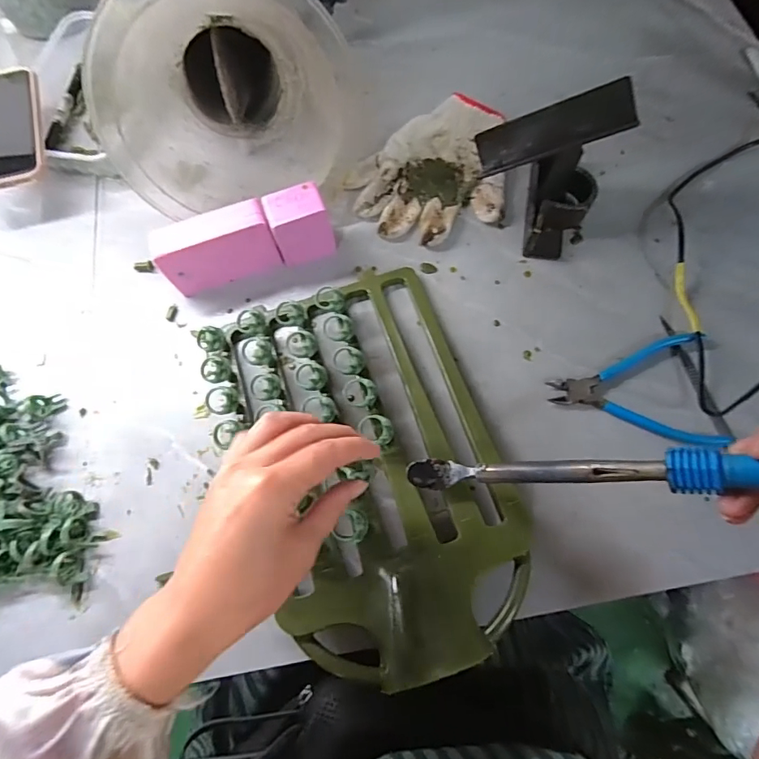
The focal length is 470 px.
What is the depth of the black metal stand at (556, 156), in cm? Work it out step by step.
Edges: (481, 175), (638, 115)
True span ≈ 15.8 cm
Span in pixels = √((638 − 481)² + (175 − 115)²) = 168 px
Depth = focal length × true span / span in pixels = 470 × 15.8 / 168 = 44.2 cm
